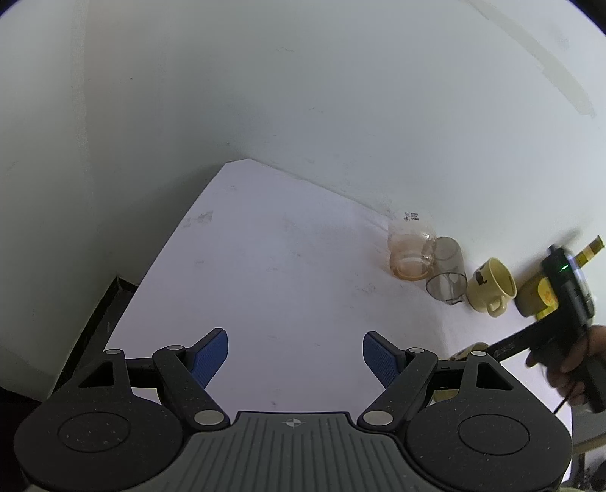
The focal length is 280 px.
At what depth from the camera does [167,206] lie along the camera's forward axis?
601 millimetres

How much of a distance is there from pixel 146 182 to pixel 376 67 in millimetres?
534

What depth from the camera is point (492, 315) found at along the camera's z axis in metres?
0.432

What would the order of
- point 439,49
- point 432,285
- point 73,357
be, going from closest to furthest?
point 439,49 < point 432,285 < point 73,357

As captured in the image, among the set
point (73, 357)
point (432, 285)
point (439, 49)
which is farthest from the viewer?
point (73, 357)

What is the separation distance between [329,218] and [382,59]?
0.914 ft

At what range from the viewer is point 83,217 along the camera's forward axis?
22.29 inches

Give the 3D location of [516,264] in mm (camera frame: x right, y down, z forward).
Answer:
(518, -8, 530)

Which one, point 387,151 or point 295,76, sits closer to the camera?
point 295,76

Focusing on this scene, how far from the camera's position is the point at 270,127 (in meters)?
0.437

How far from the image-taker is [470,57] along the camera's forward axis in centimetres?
27.5

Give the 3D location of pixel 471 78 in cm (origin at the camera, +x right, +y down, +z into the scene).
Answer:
(26.5, -29.6, 30.0)

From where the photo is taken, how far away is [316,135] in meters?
0.435

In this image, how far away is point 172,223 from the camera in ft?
2.092

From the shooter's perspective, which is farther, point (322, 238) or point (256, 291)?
point (322, 238)

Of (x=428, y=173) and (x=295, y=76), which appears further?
(x=428, y=173)

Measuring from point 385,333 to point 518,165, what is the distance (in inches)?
15.87

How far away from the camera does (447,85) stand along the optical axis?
1.056ft

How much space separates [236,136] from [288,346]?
374 mm

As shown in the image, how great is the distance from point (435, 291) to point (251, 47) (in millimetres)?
500

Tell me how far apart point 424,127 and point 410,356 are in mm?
423

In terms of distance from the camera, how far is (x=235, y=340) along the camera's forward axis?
0.288 metres

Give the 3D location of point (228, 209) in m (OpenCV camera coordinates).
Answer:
(-0.107, -0.085, 0.394)
